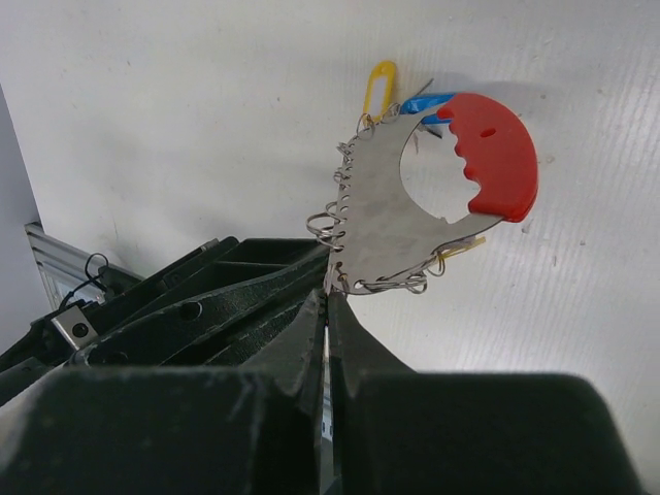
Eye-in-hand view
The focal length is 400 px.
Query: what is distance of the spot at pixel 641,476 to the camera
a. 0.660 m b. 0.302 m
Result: b
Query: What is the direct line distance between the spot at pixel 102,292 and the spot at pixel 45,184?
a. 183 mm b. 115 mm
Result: a
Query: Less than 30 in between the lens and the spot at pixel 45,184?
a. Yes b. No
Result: a
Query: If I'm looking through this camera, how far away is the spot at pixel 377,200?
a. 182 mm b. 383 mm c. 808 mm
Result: a
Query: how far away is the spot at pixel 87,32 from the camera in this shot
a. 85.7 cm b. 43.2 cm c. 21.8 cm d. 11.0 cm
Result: b
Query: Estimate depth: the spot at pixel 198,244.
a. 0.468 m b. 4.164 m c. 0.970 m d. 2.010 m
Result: a
